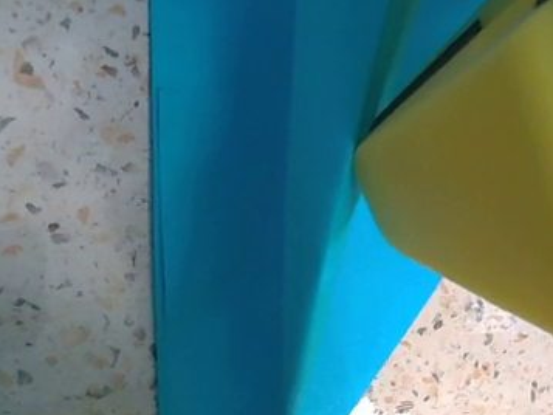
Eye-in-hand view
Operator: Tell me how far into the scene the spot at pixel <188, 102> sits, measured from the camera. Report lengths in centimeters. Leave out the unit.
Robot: 10.8
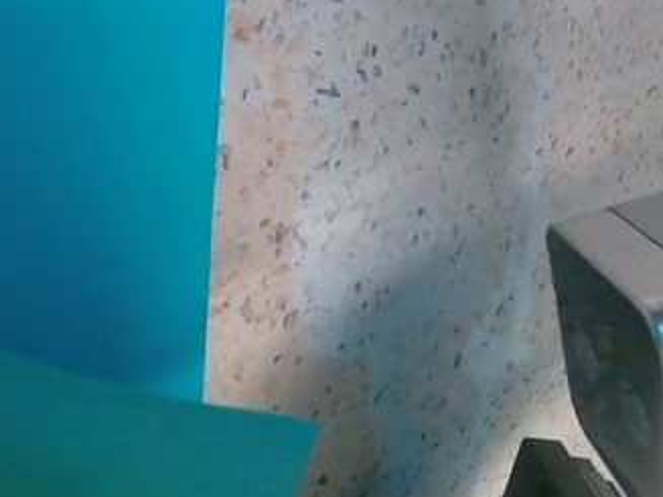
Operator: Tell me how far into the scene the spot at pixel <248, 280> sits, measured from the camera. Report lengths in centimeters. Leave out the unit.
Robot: 12.7
